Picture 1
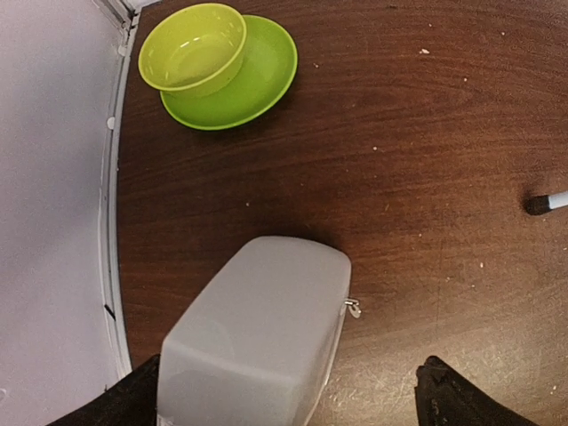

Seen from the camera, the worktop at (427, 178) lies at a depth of 10.2in.
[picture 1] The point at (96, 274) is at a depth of 11.3in.
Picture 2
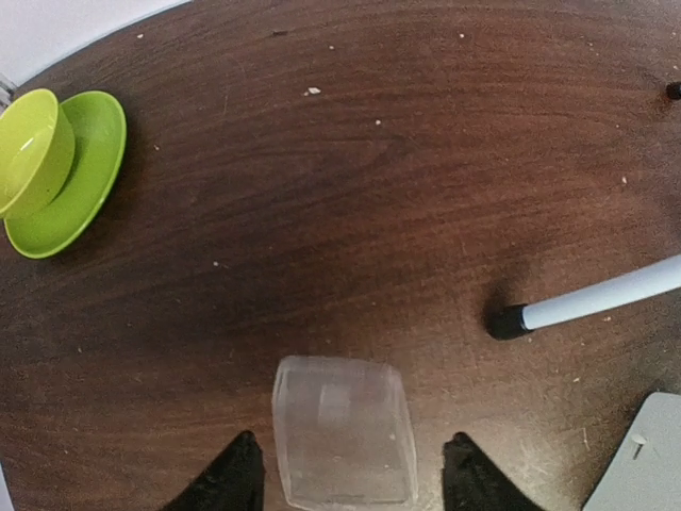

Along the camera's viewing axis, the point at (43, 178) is 7.5in out.
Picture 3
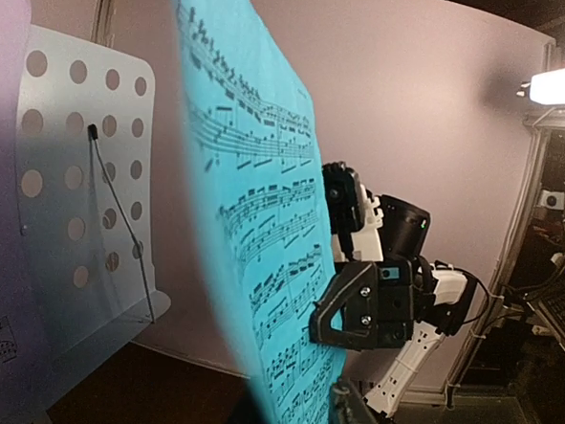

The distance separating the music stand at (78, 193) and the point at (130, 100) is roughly 4.1in.
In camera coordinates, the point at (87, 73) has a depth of 8.5in.
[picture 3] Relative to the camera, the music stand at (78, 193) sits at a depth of 9.1in.
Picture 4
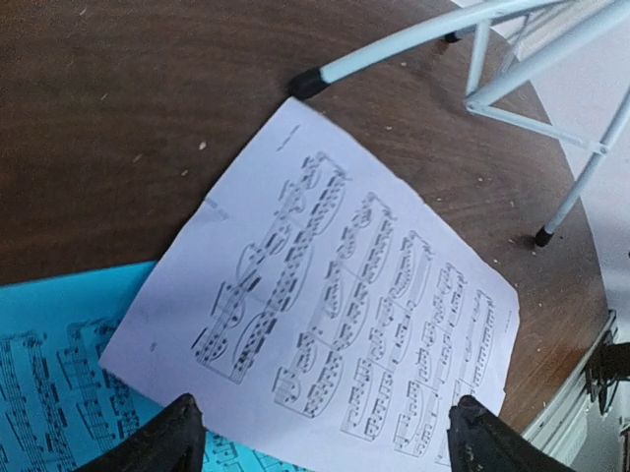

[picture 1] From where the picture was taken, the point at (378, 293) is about 9.8in away.
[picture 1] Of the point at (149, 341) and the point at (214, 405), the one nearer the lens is the point at (214, 405).
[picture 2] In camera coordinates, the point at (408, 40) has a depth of 9.9in.
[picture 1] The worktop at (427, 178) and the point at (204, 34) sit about 11.1in from each other.
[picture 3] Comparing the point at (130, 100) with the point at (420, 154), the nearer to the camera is the point at (130, 100).
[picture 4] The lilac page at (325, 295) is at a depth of 7.6in.
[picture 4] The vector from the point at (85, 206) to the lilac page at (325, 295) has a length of 5.6in.
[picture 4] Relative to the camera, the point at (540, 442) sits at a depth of 11.0in.
